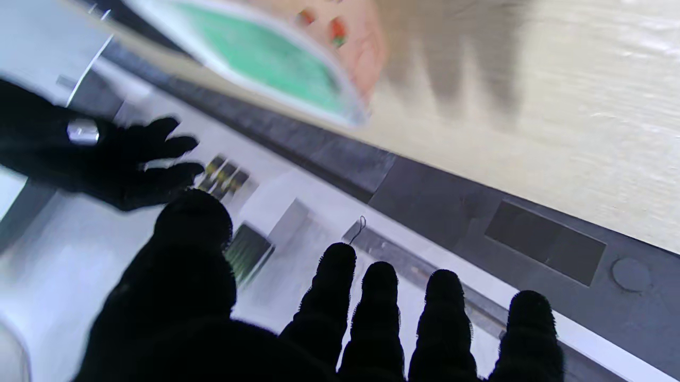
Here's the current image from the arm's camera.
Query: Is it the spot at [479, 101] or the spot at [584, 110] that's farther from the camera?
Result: spot at [479, 101]
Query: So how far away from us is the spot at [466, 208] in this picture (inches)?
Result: 15.5
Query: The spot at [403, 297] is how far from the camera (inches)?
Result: 15.0
